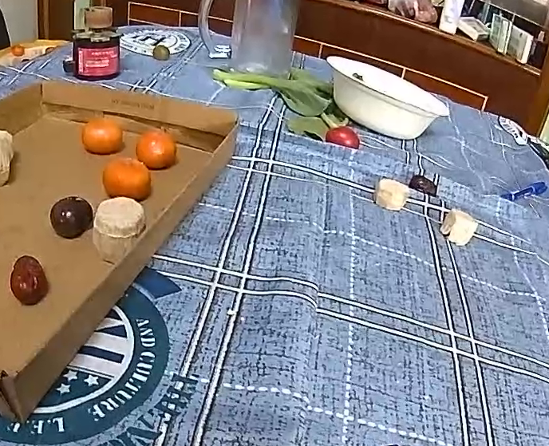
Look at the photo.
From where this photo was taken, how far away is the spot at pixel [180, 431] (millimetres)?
196
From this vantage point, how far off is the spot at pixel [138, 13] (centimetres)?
128.7
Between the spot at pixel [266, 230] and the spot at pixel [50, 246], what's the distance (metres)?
0.144
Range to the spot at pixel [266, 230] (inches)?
13.3
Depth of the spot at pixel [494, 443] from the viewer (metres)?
0.226
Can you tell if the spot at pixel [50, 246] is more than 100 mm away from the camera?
Yes
